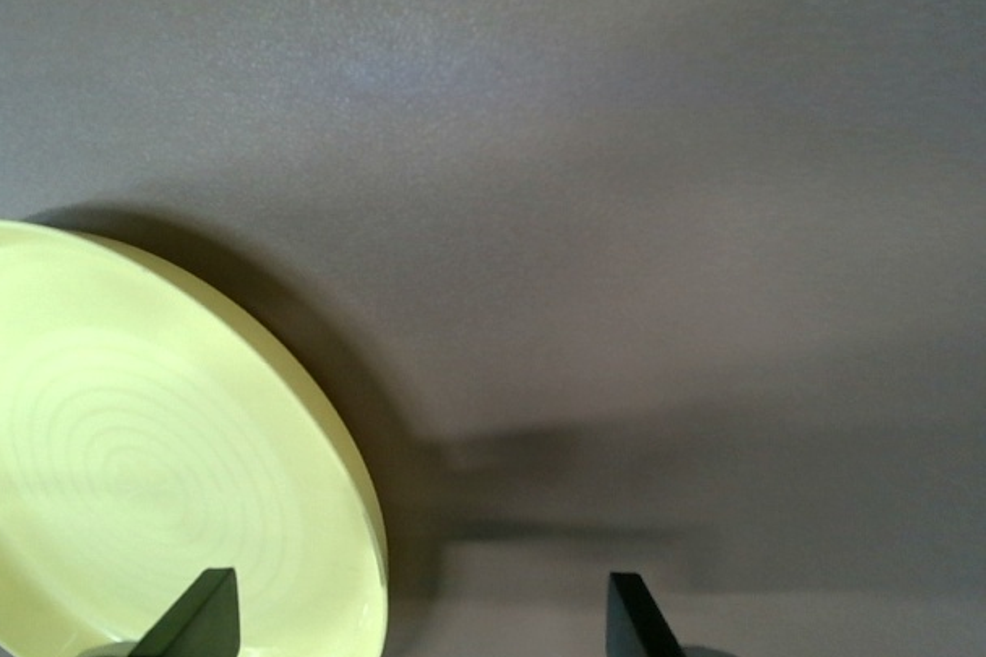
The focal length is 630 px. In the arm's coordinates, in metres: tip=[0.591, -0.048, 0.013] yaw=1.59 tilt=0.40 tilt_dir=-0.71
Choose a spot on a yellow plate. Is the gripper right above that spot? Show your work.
Yellow plate: pixel (140, 438)
Where the gripper would land: (446, 550)
Offset right in the picture ≈ -0.096 m
Offset up in the picture ≈ 0.025 m
Picture right, in the arm's axes = (cos(yaw), sin(yaw)) = (cos(1.59), sin(1.59)) = (-0.019, 1.000)
Picture up, in the arm's axes = (-sin(yaw), cos(yaw)) = (-1.000, -0.019)
Move = offset right × picture right + offset up × picture up = -0.096 × (-0.019, 1.000) + 0.025 × (-1.000, -0.019) = (-0.023, -0.096) m
Goal = tip + move = (0.591, -0.048) + (-0.023, -0.096) = (0.568, -0.144) m
Length of the move = √((-0.023)² + (-0.096)²) = 0.099 m
Lined up (within 0.02 m)? 0.099 ≥ 0.02, so no
